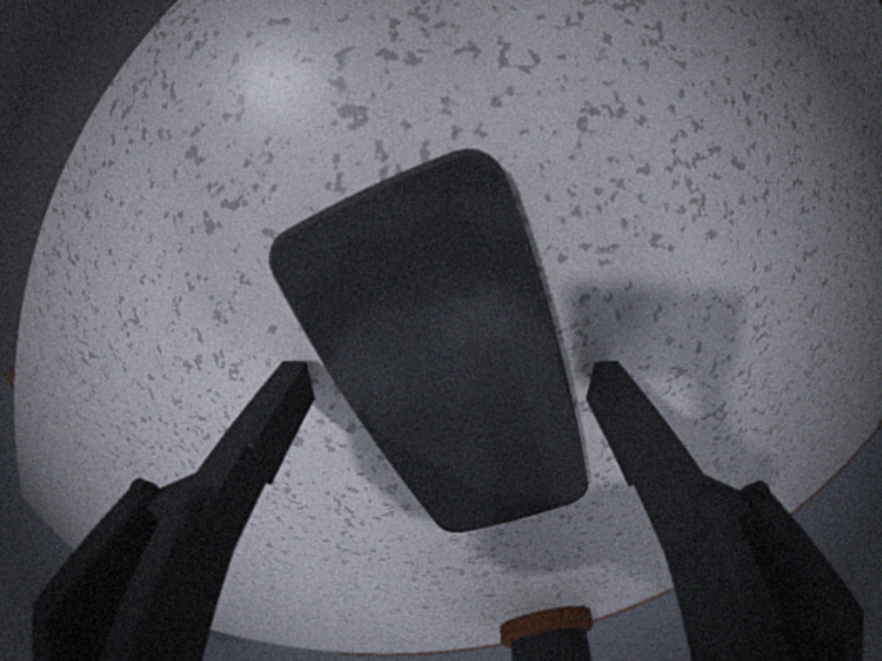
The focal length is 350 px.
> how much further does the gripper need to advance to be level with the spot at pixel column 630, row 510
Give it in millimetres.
5 mm
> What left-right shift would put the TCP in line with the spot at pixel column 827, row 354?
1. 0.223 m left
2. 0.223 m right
2. 0.223 m right
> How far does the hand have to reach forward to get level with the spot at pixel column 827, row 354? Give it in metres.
0.006 m
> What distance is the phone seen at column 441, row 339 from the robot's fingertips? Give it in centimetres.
1.9 cm
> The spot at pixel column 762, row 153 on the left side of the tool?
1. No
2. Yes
1. No
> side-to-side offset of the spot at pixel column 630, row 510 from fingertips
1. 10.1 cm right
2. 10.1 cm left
1. 10.1 cm right
